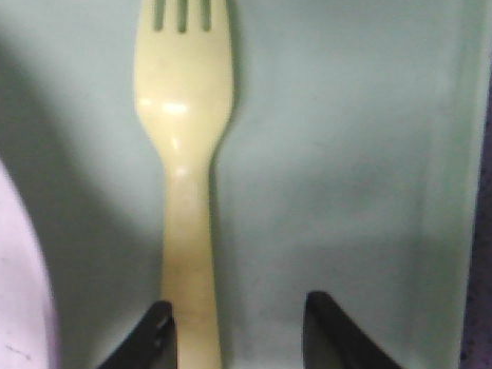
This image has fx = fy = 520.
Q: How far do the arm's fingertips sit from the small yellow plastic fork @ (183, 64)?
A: 0.07 m from the fingertips.
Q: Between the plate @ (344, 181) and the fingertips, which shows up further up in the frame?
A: The plate @ (344, 181) is further up in the frame.
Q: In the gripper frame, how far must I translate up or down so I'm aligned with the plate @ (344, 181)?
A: In the gripper frame, the vertical correction needed to align with the plate @ (344, 181) is 0.02 m up.
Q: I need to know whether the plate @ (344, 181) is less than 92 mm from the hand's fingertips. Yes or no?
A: yes
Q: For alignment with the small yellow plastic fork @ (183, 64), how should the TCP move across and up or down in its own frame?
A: Move the gripper 0.02 m left and 0.05 m up.
